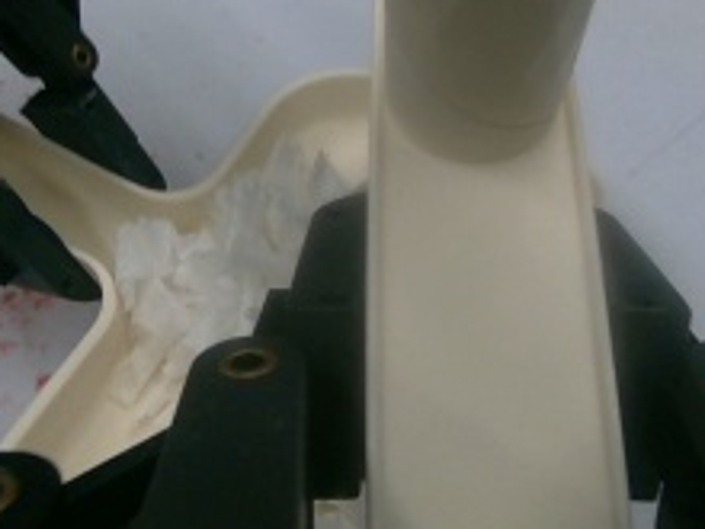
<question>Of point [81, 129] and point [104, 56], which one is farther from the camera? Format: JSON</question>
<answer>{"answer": "point [104, 56]"}</answer>
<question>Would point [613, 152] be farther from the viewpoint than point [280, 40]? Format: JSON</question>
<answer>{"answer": false}</answer>
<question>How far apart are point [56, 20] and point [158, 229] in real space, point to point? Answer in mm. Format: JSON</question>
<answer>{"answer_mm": 56}</answer>
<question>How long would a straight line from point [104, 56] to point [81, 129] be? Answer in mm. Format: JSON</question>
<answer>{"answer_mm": 123}</answer>
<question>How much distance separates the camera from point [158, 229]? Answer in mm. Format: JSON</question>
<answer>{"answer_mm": 185}</answer>
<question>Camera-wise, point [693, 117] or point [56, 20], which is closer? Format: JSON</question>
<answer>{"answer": "point [56, 20]"}</answer>
